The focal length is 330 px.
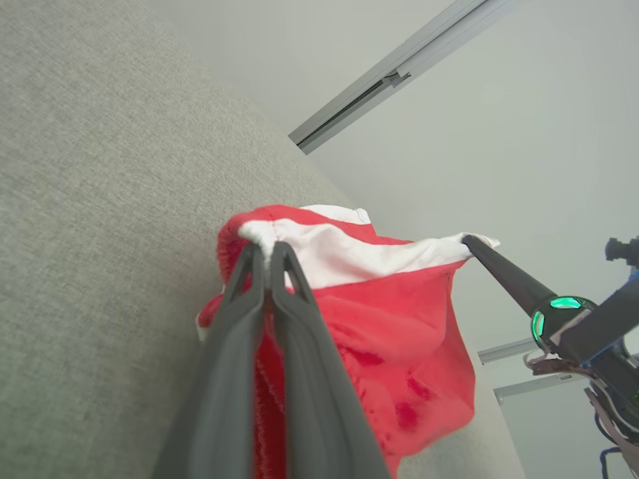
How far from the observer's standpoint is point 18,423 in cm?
7.9

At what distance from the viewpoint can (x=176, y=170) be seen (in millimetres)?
169

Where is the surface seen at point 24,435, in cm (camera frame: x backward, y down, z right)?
(-7.9, 5.5, -8.1)

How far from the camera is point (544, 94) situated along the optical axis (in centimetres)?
64.3

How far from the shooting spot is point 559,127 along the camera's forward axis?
68.8 cm

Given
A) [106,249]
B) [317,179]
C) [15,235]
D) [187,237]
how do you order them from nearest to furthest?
[15,235] < [106,249] < [187,237] < [317,179]

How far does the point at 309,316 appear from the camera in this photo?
0.244 ft

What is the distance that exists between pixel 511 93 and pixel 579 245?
50.2 centimetres

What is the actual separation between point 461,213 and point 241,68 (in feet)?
1.99

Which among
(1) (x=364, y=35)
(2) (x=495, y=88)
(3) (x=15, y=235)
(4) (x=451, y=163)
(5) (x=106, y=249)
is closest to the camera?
(3) (x=15, y=235)

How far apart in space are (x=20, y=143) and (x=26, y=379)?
3.36 inches

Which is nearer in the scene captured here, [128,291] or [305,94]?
[128,291]

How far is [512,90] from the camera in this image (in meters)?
0.64

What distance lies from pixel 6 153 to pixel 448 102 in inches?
27.28

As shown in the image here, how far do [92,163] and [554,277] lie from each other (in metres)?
1.16

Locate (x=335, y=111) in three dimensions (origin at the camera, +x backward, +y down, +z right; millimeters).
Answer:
(-650, -254, 31)

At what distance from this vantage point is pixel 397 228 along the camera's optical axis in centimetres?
87.3

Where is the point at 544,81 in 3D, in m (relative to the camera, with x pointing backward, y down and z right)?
(-0.626, -0.288, 0.408)

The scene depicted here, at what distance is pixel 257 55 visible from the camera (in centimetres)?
56.6

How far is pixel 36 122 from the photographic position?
0.378 feet

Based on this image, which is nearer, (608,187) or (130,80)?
(130,80)

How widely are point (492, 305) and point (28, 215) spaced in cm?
119.9

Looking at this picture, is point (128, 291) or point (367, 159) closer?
point (128, 291)
